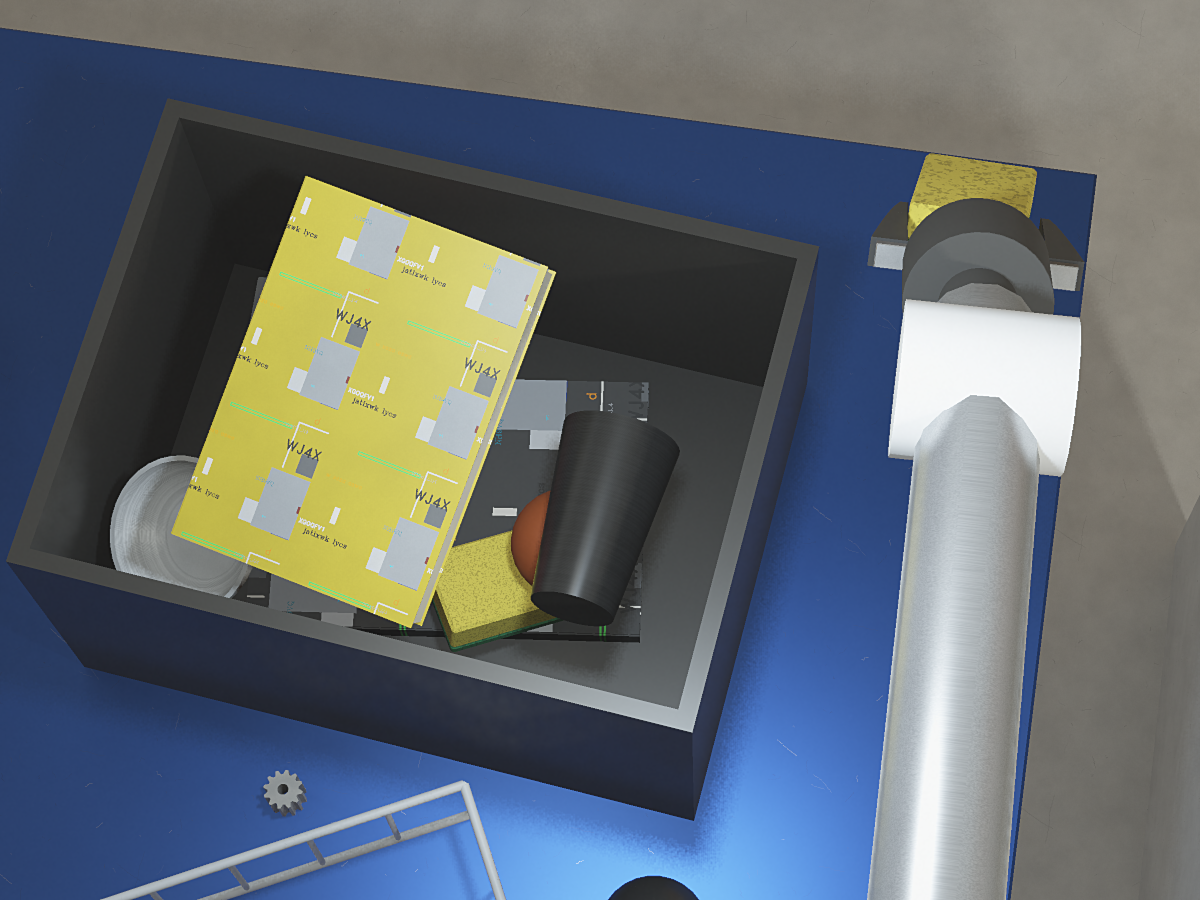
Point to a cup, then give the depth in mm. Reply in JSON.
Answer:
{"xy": [599, 513], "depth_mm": 1685}

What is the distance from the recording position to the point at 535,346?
190.8 cm

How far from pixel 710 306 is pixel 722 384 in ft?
0.379

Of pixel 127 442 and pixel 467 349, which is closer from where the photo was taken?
pixel 467 349

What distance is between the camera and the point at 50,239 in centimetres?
195.0

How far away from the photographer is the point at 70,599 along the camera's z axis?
168.5 cm

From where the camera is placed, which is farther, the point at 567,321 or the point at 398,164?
the point at 567,321

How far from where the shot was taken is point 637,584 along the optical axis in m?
1.834

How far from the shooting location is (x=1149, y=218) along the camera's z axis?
9.012ft

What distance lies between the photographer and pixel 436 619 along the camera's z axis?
72.08 inches

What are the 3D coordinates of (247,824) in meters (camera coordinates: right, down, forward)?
(-0.220, 0.233, 1.808)

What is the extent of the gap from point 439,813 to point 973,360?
55.5 cm

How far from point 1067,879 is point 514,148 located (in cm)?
93.9

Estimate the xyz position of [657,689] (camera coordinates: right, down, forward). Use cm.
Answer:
(3.6, 15.1, 182.6)

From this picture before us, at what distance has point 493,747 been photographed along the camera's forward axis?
175.5cm

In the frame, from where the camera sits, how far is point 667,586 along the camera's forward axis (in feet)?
6.065

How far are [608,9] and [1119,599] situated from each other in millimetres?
763

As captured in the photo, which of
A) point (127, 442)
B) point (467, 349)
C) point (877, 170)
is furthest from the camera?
point (877, 170)
